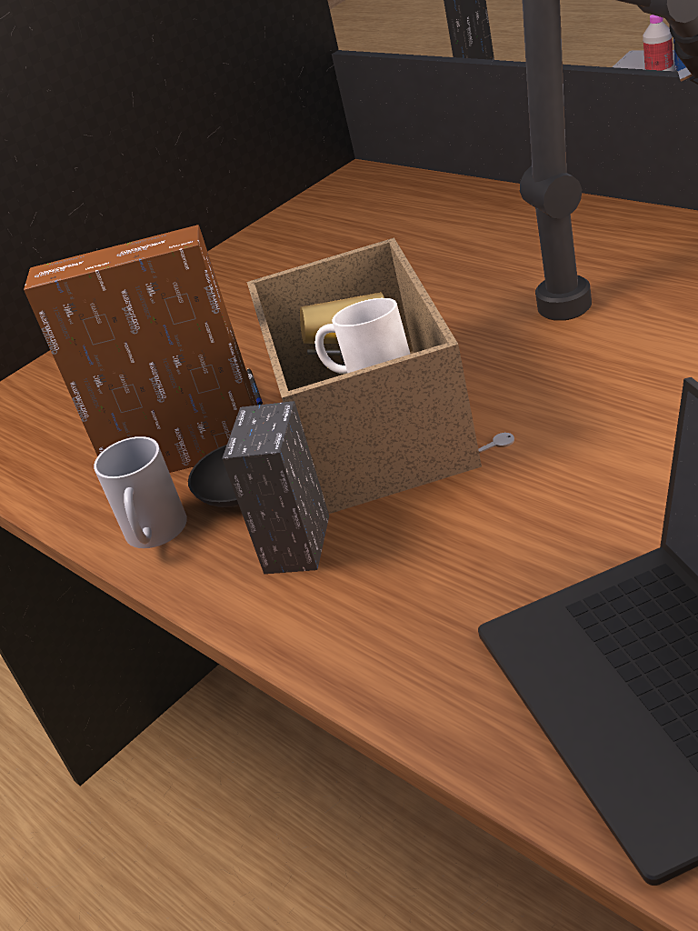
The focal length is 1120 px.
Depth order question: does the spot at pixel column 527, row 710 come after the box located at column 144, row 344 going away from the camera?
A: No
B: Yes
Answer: A
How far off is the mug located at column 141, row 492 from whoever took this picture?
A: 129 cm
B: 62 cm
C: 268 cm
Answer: A
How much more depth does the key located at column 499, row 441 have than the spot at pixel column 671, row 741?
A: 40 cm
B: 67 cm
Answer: A
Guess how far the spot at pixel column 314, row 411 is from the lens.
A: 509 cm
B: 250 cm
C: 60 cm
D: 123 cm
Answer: D
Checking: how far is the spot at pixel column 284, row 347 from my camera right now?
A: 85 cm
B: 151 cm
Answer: B
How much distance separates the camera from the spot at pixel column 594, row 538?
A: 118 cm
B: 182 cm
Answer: A
